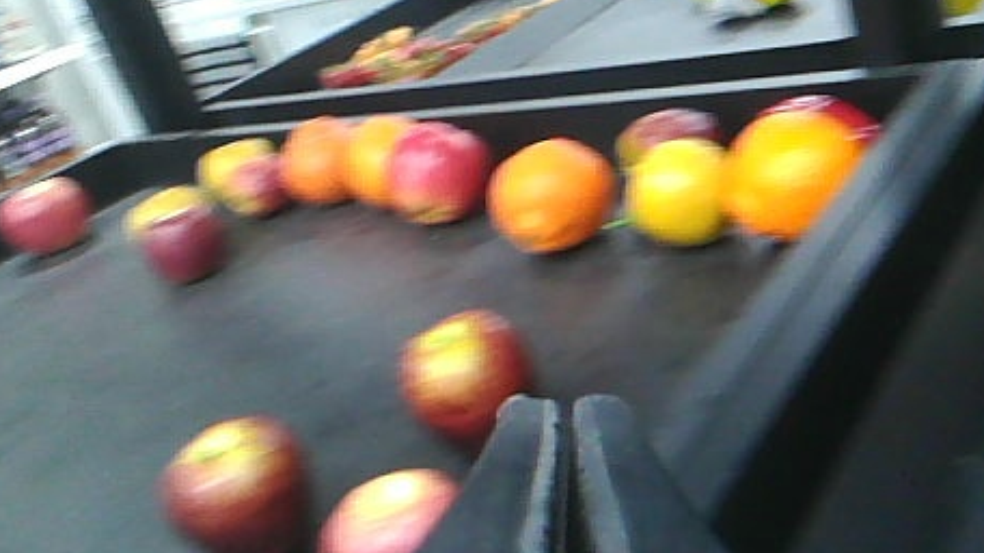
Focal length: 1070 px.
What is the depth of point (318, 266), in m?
1.026
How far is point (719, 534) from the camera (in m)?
0.425
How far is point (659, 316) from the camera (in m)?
0.739
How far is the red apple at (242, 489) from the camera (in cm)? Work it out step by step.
Actual size ≈ 8.4 cm
Opposite edges: (192, 438), (298, 545)
Size in the image = √((298 − 192)² + (545 − 438)²) = 151 px
Depth = focal length × actual size ÷ size in the image = 1070 × 8.4 ÷ 151 = 59.5 cm
